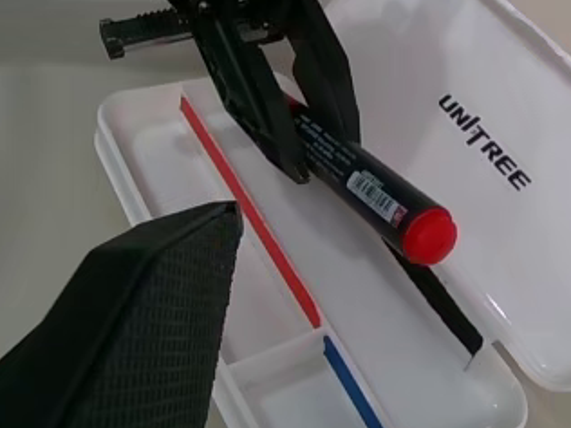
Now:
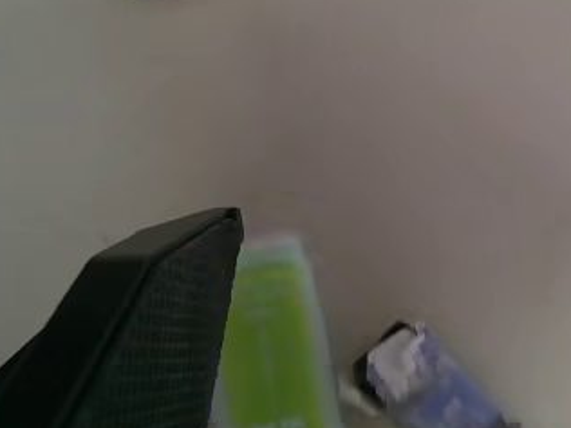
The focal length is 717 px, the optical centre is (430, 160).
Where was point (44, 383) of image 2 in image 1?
on the gripper
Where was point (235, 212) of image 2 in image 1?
on the gripper
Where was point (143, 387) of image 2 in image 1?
on the gripper
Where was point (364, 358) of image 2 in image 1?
out of view
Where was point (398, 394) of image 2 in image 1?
out of view
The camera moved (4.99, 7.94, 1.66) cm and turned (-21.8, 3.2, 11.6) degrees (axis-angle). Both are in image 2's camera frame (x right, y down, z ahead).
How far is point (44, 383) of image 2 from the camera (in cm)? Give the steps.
Match in image 1: it moves with the camera, so can't triangulate
Depth ≈ 5.9 cm
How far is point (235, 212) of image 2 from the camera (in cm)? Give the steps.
Match in image 1: it moves with the camera, so can't triangulate
Depth ≈ 10.4 cm
